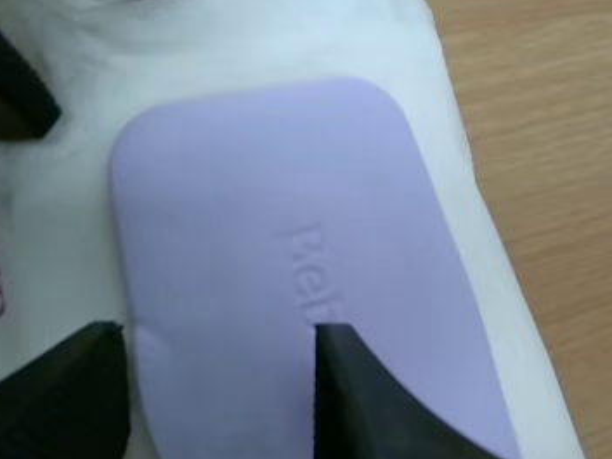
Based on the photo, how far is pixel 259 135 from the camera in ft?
0.383

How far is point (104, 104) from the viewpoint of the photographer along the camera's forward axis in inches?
4.73

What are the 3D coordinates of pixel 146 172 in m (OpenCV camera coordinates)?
(-0.027, -0.010, 0.114)

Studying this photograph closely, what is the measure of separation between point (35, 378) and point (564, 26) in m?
0.237

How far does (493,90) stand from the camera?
24.0cm

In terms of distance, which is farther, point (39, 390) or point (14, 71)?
point (14, 71)

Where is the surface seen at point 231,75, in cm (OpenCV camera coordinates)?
(-1.4, -2.8, 12.2)

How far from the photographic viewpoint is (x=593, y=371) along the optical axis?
231 millimetres

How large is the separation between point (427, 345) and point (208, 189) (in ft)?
0.150

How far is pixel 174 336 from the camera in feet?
0.366

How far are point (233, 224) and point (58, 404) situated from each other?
41mm

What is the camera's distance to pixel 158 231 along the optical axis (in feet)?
0.371

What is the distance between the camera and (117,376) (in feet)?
0.351

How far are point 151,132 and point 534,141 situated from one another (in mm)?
167

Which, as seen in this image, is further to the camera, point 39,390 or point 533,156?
point 533,156

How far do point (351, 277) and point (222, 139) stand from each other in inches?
1.28

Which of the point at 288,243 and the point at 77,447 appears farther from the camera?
the point at 288,243

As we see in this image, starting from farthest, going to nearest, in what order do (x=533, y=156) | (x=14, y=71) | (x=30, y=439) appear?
(x=533, y=156), (x=14, y=71), (x=30, y=439)

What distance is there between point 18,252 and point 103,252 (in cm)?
1.8

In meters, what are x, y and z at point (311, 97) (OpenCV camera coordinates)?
(0.001, -0.024, 0.120)

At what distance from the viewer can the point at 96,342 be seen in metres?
0.101

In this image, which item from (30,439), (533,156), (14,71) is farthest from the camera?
(533,156)

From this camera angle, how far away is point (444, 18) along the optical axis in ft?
0.788
